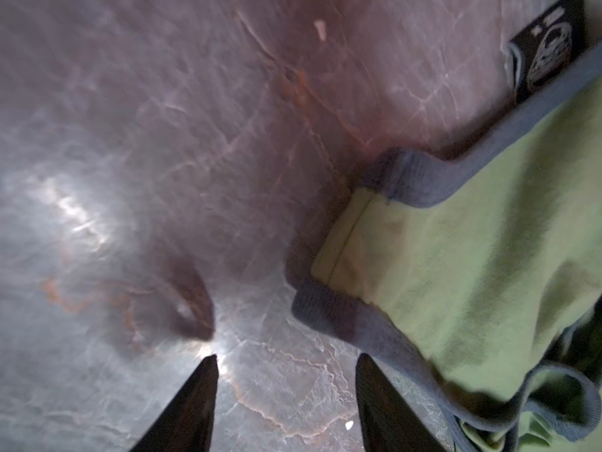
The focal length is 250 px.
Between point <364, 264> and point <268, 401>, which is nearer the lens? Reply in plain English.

Weighing point <268, 401> against point <364, 264> for camera distance, the nearer is point <364, 264>.

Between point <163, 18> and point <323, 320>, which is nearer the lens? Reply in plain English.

Weighing point <323, 320> against point <163, 18> for camera distance, the nearer is point <163, 18>.

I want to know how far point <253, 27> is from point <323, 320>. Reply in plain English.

In the real scene, point <253, 27> and point <323, 320> are separated by 9.7 centimetres, point to point.

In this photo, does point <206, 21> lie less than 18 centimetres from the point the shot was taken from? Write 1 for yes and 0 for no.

1

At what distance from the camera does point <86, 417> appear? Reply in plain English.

Seen from the camera, point <86, 417> lies at a depth of 9.1 centimetres.

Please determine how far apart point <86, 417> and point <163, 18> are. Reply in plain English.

Point <86, 417> and point <163, 18> sit about 13.1 centimetres from each other.

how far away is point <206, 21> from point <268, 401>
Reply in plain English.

The direct distance between point <268, 401> and point <206, 21> works out to 14.7 centimetres.

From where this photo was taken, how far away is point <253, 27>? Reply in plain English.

Looking through the camera, point <253, 27> is about 7.7 centimetres away.

